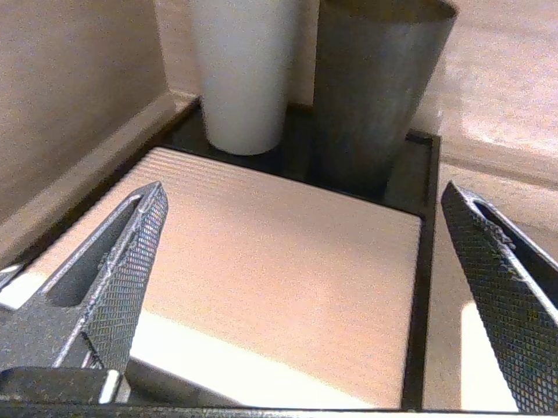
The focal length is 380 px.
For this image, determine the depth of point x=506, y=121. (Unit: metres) 0.319
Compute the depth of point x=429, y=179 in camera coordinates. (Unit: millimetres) 292
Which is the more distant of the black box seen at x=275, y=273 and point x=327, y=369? black box seen at x=275, y=273
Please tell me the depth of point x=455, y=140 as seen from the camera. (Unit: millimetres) 347
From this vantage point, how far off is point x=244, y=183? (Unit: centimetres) 26.7
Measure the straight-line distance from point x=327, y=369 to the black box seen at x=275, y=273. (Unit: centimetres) 6.0
